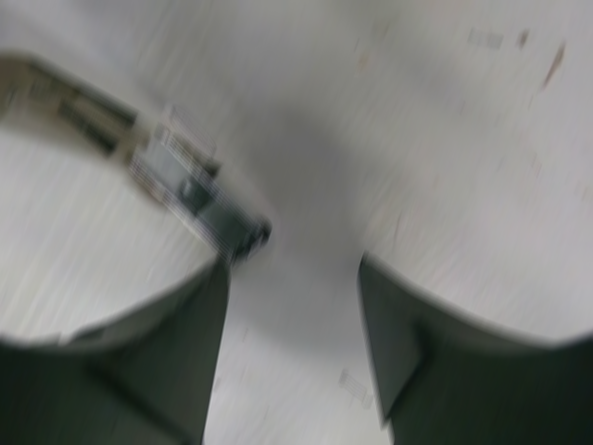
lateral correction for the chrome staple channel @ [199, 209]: left
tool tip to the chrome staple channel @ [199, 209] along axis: 0.6 cm
